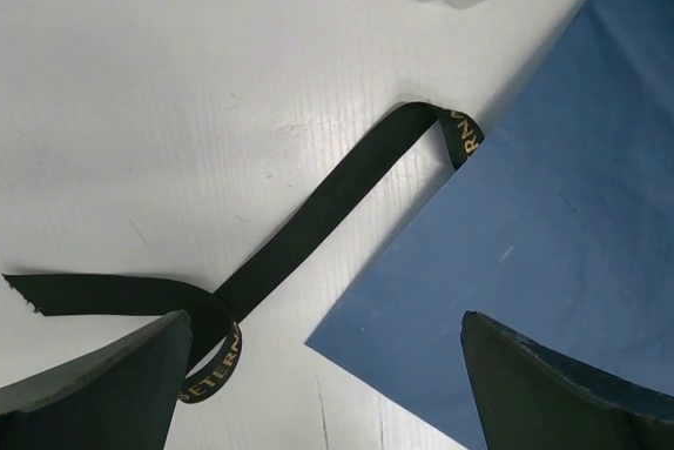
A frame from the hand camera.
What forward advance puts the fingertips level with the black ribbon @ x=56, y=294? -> Around 68 millimetres forward.
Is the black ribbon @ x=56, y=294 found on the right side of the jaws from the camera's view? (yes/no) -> No
